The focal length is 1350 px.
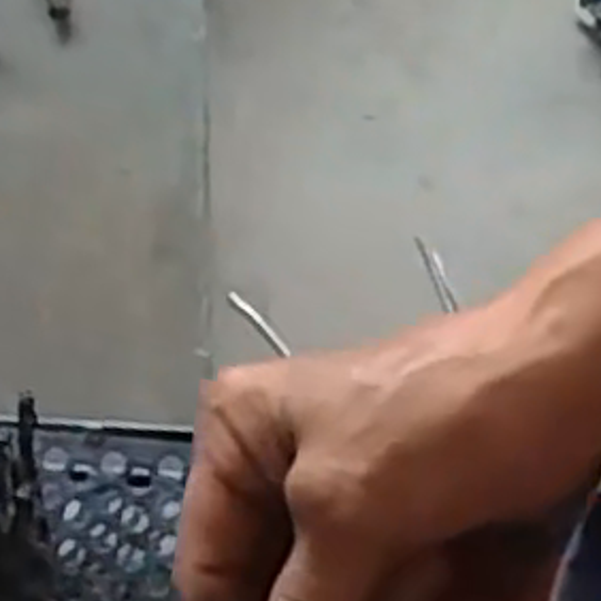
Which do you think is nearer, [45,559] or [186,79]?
[45,559]

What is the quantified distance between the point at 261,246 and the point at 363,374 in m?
0.79

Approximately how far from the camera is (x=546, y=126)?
3.741 ft

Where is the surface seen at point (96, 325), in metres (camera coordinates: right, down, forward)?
(-0.077, 0.009, 0.511)

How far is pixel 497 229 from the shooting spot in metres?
1.16

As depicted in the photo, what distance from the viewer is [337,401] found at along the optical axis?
13.06 inches

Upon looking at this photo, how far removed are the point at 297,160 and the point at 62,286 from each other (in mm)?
660

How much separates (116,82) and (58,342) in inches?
5.16

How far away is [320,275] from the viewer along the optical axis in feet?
3.66

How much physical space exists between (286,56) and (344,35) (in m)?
0.06

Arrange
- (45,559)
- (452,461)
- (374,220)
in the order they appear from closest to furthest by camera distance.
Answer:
(452,461) < (45,559) < (374,220)

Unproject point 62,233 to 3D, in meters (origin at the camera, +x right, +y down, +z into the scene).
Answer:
(-0.094, -0.026, 0.529)

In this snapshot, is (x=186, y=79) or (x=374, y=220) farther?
(x=374, y=220)

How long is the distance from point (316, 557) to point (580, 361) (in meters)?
0.08

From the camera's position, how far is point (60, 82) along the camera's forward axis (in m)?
0.58

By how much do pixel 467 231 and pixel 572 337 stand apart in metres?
0.84

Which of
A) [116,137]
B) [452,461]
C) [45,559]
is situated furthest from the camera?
[116,137]

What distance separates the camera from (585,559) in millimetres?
429

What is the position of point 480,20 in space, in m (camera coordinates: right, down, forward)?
(0.166, -0.259, 1.248)

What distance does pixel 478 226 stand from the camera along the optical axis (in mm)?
1162

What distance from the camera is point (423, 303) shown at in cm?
112.4

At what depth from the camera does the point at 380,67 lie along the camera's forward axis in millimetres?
1205

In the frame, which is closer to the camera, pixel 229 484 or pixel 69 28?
pixel 229 484
